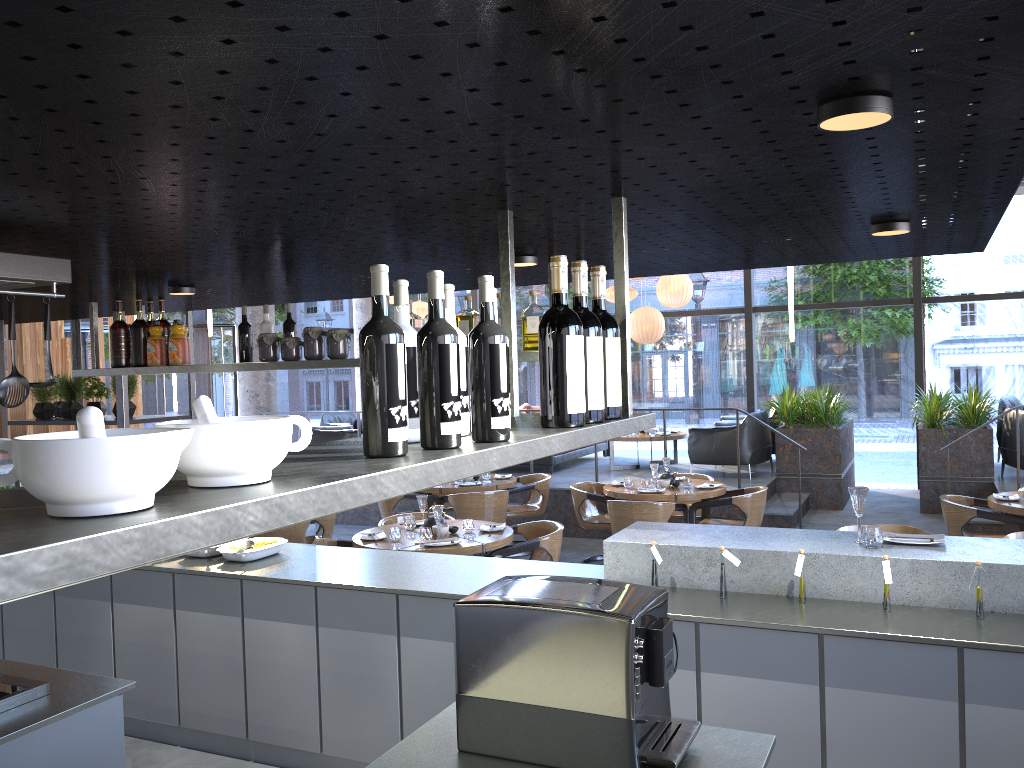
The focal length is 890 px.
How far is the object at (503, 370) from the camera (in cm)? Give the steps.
Edge pixels: (502, 325), (498, 431)
Actual span ~ 22.6 cm
Span in the image = sqrt((502 - 498)**2 + (431 - 325)**2) = 106 px
Distance from the camera = focal length * actual span / span in the image = 890 * 22.6 / 106 = 189.8 cm
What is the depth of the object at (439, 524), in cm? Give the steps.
Edge pixels: (436, 504), (443, 538)
Actual span ~ 22.5 cm
Span in the image = sqrt((443 - 436)**2 + (538 - 504)**2) = 35 px
Distance from the camera = focal length * actual span / span in the image = 890 * 22.5 / 35 = 572.1 cm
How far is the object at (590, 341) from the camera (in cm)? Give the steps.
Edge pixels: (581, 259), (598, 422)
Actual span ~ 38.4 cm
Span in the image = sqrt((598 - 581)**2 + (422 - 259)**2) = 164 px
Distance from the camera = focal length * actual span / span in the image = 890 * 38.4 / 164 = 208.4 cm
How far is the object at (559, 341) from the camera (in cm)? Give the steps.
Edge pixels: (560, 254), (565, 426)
Actual span ~ 38.0 cm
Span in the image = sqrt((565 - 560)**2 + (426 - 254)**2) = 172 px
Distance from the camera = focal length * actual span / span in the image = 890 * 38.0 / 172 = 196.6 cm
